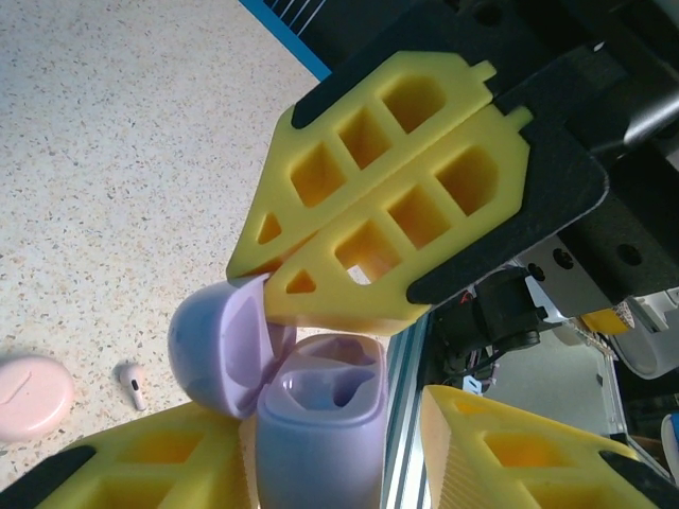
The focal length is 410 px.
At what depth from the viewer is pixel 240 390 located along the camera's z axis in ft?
0.222

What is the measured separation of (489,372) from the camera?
56.9cm

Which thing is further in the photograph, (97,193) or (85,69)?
(85,69)

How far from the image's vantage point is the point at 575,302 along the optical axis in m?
0.117

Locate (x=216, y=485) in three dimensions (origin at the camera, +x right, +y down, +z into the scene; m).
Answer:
(-0.018, 0.034, 0.059)

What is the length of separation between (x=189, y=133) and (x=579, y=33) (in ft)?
1.359

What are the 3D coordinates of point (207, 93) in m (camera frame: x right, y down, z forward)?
(-0.150, -0.182, 0.468)

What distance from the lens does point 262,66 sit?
1.822ft

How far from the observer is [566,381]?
0.746 metres

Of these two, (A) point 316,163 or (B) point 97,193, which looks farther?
(B) point 97,193

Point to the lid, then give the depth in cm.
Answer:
[218, 344], 6.4 cm

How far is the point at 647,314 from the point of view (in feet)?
3.986

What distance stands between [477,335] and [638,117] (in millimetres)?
463

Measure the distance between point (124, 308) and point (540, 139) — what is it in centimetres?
32.1

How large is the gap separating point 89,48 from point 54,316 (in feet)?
0.879

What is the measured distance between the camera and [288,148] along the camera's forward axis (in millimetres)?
85

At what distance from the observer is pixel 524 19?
80 millimetres

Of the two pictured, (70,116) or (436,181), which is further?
(70,116)
